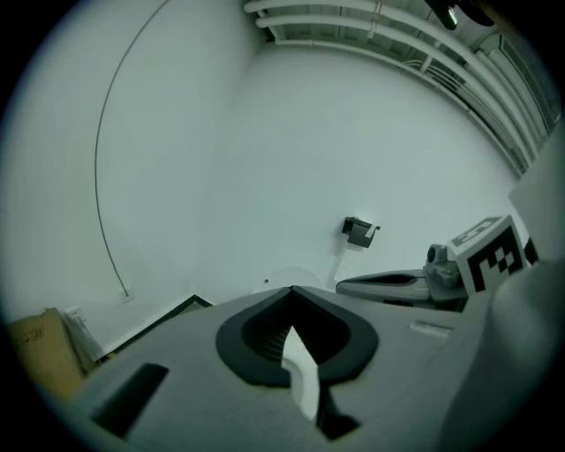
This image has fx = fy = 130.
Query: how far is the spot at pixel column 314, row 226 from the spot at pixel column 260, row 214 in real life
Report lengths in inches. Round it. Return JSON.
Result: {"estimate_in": 13}
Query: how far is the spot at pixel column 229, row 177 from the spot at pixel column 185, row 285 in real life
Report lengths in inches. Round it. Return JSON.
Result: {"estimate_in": 37}
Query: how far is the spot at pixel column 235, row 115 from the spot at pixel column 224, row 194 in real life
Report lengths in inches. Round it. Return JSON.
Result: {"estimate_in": 24}
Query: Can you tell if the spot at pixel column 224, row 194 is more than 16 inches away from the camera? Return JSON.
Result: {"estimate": true}
